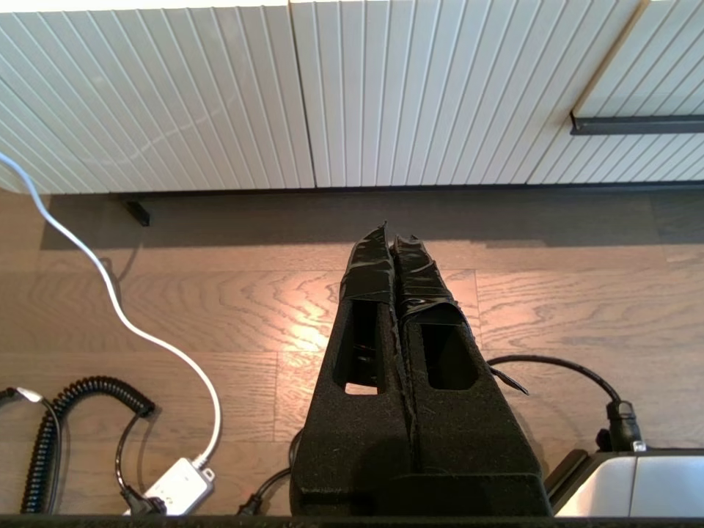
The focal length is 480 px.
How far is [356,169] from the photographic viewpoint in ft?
2.12

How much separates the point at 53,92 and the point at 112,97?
0.06 metres

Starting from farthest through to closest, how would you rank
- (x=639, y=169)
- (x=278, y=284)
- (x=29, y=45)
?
(x=278, y=284) > (x=639, y=169) > (x=29, y=45)

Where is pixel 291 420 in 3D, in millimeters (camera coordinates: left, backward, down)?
(90, -706, 230)

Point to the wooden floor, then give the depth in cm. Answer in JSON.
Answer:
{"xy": [606, 294], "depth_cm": 77.1}

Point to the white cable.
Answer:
[93,253]

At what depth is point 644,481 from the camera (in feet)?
1.47

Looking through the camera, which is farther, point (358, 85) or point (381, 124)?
point (381, 124)

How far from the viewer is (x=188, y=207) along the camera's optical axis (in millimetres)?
827

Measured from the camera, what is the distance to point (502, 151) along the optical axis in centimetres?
61.6

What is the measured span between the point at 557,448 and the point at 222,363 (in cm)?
50.7

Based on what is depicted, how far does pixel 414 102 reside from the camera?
527 millimetres

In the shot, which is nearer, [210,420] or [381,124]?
[381,124]

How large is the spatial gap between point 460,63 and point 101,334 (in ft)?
2.12

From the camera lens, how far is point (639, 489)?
445 mm

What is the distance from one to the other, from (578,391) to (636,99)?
0.42 metres

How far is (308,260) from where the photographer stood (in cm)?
79.5

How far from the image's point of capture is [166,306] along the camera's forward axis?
0.77 meters

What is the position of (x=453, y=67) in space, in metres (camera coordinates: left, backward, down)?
(-0.100, -0.480, -0.194)
